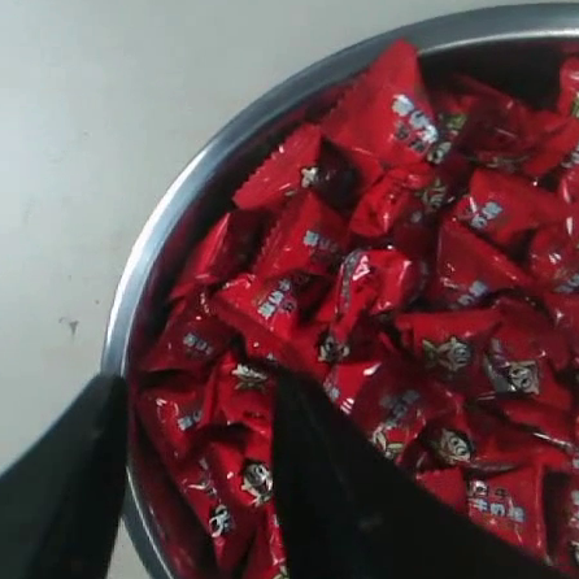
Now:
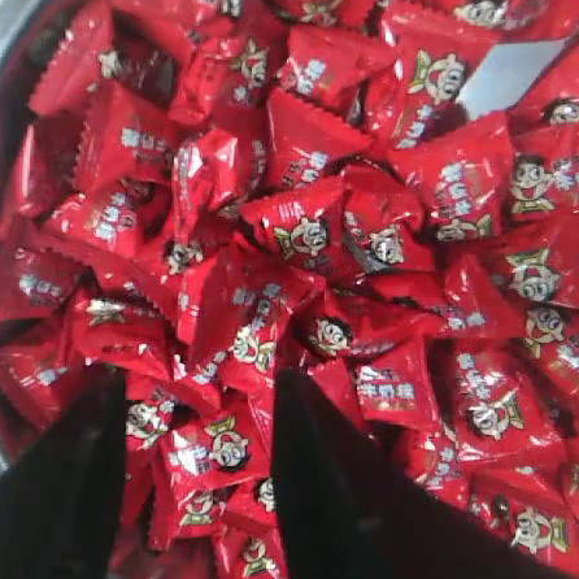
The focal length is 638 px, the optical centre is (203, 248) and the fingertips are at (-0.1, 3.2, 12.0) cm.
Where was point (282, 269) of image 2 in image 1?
[423, 379]
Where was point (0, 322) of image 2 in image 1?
[160, 370]
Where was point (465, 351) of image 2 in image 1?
out of view
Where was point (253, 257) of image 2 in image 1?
[398, 362]
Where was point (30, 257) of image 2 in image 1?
[197, 319]
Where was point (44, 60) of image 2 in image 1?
[255, 165]
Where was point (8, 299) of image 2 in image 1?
[171, 351]
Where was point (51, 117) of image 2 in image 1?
[248, 210]
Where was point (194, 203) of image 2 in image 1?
[355, 304]
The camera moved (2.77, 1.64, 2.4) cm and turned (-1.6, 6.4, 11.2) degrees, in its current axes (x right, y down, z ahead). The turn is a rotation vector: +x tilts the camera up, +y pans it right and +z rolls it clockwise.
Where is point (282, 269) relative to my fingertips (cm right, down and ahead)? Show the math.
Match in image 1: (423, 379)
Lens distortion: small
Corrected for the turn = (423, 379) rotated by (1.6, -6.4, -11.2) degrees = (364, 320)
Shift in x = 364 − 282 = 82 px
Pixels from centre = 364 − 203 = 161 px
Depth = (focal length × move right − pixels from centre × move ahead) ÷ shift = (638 × 2.77 − 161 × 2.4) ÷ 82 = (1767.26 − 386.4) ÷ 82 = 1380.86 ÷ 82 = 16.8 cm
Right of the camera = (x − centre x) × depth ÷ focal length = (282 − 203) × 16.8 ÷ 638 = 2.1 cm
Down from the camera = (y − centre y) × depth ÷ focal length = (269 − 248) × 16.8 ÷ 638 = 0.6 cm
From the fingertips = (right, down, depth) − fingertips = (2.1, 0.6, 16.8) − (-0.1, 3.2, 12.0) = (2.2, -2.6, 4.8) cm
If I closed now, would that point be between the fingertips? no
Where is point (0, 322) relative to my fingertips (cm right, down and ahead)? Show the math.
Match in image 1: (160, 370)
Lens distortion: small
Corrected for the turn = (160, 370) rotated by (1.6, -6.4, -11.2) degrees = (112, 366)
Shift in x = 112 − 0 = 112 px
Pixels from centre = 112 − 203 = -91 px
Depth = (focal length × move right − pixels from centre × move ahead) ÷ shift = (638 × 2.77 − (-91) × 2.4) ÷ 112 = (1767.26 − (-218.4)) ÷ 112 = 1985.66 ÷ 112 = 17.7 cm
Right of the camera = (x − centre x) × depth ÷ focal length = (0 − 203) × 17.7 ÷ 638 = -5.6 cm
Down from the camera = (y − centre y) × depth ÷ focal length = (322 − 248) × 17.7 ÷ 638 = 2.1 cm
From the fingertips = (right, down, depth) − fingertips = (-5.6, 2.1, 17.7) − (-0.1, 3.2, 12.0) = (-5.5, -1.1, 5.7) cm
If I closed now, would that point be between the fingertips? no
